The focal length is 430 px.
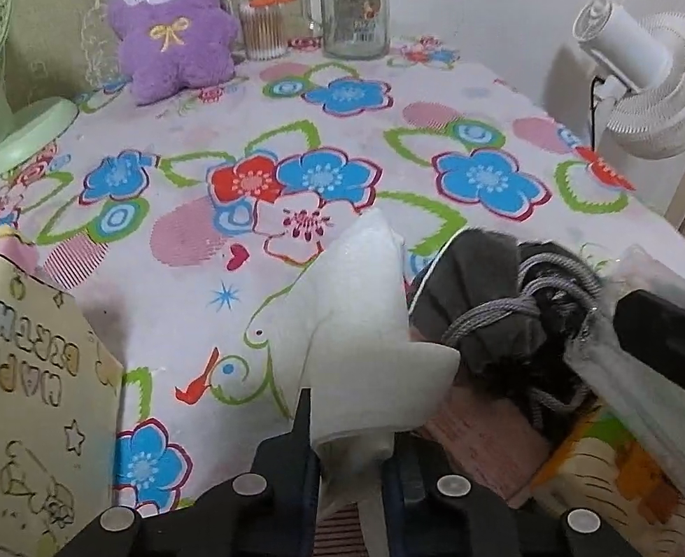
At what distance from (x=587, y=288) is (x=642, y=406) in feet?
0.243

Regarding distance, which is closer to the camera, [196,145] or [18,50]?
[196,145]

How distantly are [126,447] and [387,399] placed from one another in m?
0.136

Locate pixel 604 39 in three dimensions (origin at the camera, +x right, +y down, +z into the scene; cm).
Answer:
(38.4, -35.6, 47.6)

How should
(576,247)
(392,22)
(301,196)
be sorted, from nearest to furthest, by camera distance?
(576,247) < (301,196) < (392,22)

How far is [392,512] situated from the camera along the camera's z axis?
0.251 feet

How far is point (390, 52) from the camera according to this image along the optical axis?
1.535 feet

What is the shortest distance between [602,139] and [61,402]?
1.062 meters

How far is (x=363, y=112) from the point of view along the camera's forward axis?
0.353 m

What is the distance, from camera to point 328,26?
1.402 feet

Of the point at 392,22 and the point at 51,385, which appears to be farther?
the point at 392,22

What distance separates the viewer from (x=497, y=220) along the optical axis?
0.819 ft

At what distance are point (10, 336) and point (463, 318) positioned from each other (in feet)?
0.496

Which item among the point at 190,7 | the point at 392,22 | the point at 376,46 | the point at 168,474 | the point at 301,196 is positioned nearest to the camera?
the point at 168,474

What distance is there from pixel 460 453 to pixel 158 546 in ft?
0.389

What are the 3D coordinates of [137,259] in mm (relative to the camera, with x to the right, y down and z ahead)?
(-126, -12, 243)

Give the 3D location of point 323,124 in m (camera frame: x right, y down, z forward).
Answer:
(-0.016, -0.128, 0.341)

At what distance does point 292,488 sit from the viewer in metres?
0.078

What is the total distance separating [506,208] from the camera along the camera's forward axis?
0.257m

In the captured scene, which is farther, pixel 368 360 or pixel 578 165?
pixel 578 165

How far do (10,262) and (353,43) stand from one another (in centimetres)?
42.8

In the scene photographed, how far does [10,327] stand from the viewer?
10.5 cm

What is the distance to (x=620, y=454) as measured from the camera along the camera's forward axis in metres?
0.101
